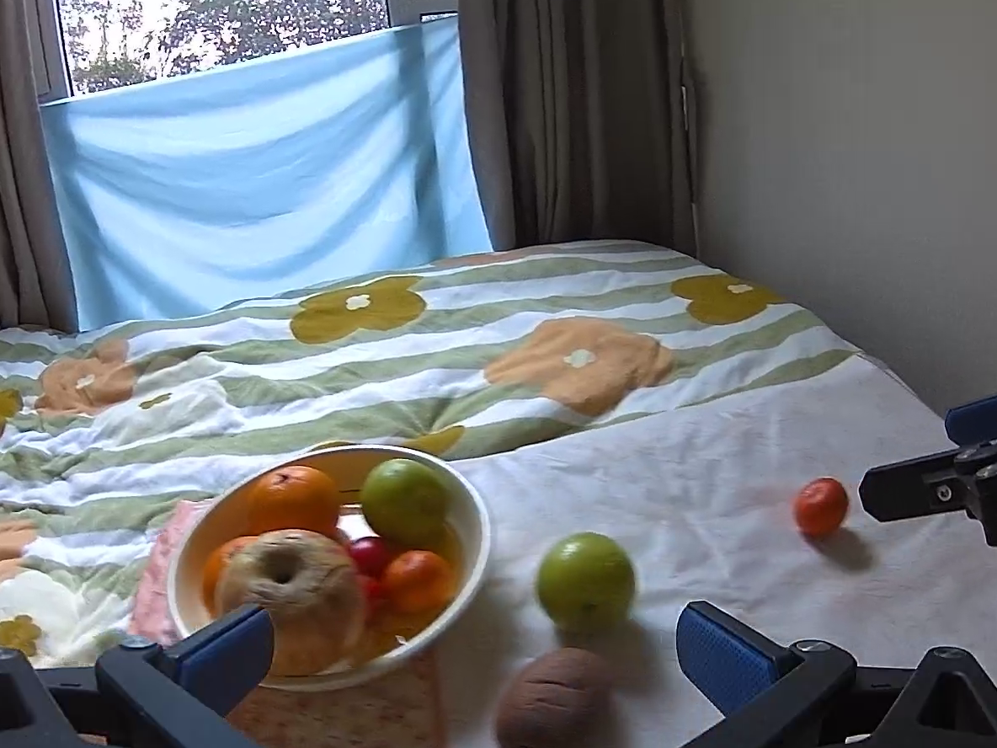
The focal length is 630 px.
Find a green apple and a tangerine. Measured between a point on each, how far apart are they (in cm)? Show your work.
Green apple: pixel (584, 580), depth ≈ 30.9 cm
Tangerine: pixel (819, 507), depth ≈ 35.4 cm
Gap across the image ≈ 16.6 cm
Depth gap = 35.4 - 30.9 = 4.5 cm
Total distance = √(gap across the image² + depth gap²) = √(16.6² + 4.5²) = 17.2 cm
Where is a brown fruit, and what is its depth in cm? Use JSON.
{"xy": [552, 706], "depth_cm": 25.9}
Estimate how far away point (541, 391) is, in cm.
89.8
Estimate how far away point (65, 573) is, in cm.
69.3
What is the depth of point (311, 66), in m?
1.298
